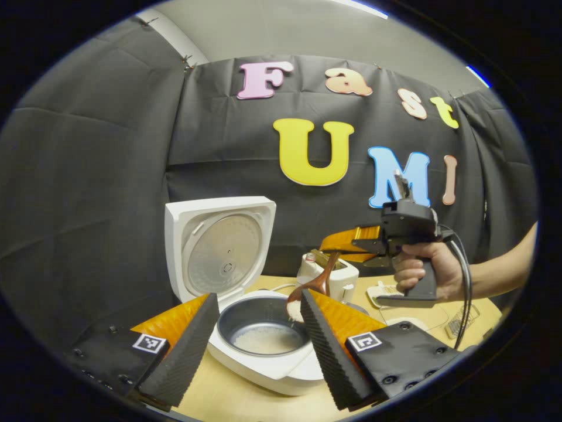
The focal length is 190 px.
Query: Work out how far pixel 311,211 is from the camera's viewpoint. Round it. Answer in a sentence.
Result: The camera is separated from pixel 311,211 by 79 cm.
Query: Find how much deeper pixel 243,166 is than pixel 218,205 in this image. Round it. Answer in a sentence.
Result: The front-to-back separation from pixel 218,205 back to pixel 243,166 is 48 cm.
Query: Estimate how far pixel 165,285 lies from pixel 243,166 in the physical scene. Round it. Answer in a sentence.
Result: In the real scene, pixel 243,166 and pixel 165,285 are separated by 70 cm, point to point.
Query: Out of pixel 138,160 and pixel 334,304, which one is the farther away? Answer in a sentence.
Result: Comparing pixel 138,160 with pixel 334,304, the object at greater depth is pixel 138,160.
